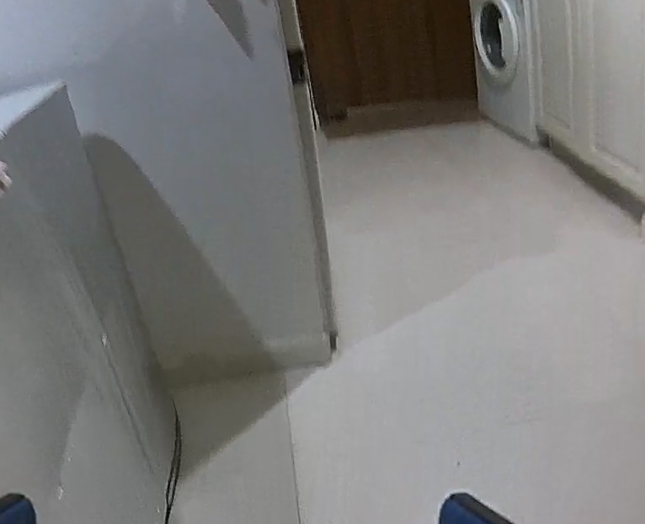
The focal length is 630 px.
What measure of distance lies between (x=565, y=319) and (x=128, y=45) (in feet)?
3.893

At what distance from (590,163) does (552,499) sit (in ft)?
4.851

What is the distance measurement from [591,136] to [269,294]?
1420 millimetres

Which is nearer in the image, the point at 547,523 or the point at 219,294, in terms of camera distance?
the point at 547,523

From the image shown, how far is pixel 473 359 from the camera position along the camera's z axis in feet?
4.632

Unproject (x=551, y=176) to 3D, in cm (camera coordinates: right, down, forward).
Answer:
(90.0, -35.1, 234.2)

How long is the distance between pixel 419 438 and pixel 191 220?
63.9 cm

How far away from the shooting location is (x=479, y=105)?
3.080 metres

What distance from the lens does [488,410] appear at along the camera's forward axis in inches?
49.52

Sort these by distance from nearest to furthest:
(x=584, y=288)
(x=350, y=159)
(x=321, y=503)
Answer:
(x=321, y=503)
(x=584, y=288)
(x=350, y=159)

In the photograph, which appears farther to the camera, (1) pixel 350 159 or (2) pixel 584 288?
(1) pixel 350 159

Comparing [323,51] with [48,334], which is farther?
[323,51]

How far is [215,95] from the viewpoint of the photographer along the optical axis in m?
1.156

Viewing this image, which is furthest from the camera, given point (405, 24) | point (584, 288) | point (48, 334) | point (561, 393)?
point (405, 24)

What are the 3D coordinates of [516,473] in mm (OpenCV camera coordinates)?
(374, 383, 1093)

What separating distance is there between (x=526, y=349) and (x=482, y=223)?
686 mm

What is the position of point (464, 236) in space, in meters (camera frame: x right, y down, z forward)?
(0.452, -0.088, 1.963)

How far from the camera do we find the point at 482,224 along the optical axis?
202.3 cm

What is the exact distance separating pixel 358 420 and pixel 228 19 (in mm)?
836

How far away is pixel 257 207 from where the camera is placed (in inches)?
50.19

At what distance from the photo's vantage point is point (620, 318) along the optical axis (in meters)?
1.481

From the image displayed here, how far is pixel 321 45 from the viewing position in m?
3.113

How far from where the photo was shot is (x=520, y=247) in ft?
6.089
